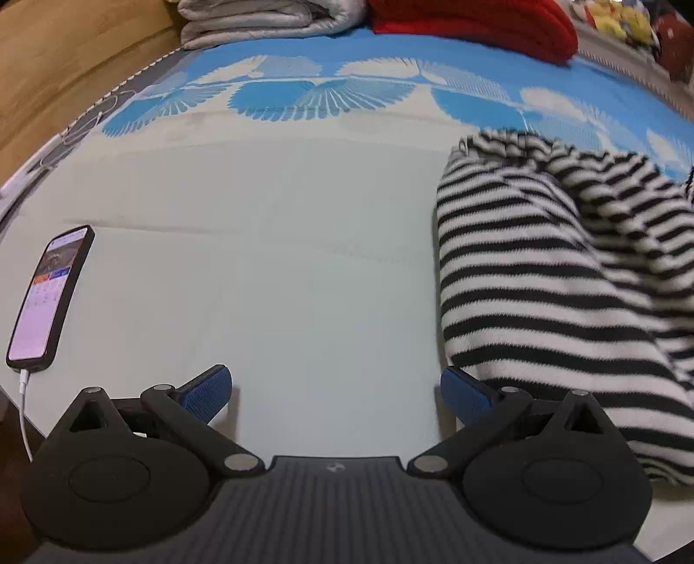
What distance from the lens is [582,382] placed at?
113mm

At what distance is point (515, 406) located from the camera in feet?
0.259

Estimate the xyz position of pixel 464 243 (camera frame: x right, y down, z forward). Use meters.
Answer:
(0.069, -0.025, 0.166)

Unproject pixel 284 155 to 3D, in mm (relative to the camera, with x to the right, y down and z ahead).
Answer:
(-53, -128, 283)

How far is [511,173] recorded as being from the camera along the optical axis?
0.186 metres

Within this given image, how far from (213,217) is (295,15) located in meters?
0.691

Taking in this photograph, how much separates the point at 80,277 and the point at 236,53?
0.626 meters

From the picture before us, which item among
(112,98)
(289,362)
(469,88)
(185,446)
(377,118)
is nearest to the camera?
(185,446)

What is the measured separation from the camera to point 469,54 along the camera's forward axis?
1.632 ft

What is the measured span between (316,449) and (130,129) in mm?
524

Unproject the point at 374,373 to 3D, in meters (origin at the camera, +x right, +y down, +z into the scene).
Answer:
(0.018, 0.045, 0.167)

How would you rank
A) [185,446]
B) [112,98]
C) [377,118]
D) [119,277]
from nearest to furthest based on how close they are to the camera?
[185,446] < [119,277] < [377,118] < [112,98]

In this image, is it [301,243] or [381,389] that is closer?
[381,389]

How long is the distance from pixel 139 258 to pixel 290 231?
0.131m

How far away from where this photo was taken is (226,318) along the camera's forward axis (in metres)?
0.189

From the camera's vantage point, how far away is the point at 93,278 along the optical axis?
21.8cm

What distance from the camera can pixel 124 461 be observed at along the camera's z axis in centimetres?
5.1

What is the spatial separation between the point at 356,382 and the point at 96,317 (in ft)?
0.665

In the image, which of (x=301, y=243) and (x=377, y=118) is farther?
(x=377, y=118)

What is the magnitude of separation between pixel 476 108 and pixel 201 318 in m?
0.390

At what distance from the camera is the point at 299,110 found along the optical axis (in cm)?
34.0

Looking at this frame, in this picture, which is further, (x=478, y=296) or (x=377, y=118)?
(x=377, y=118)

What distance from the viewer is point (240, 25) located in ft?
1.978
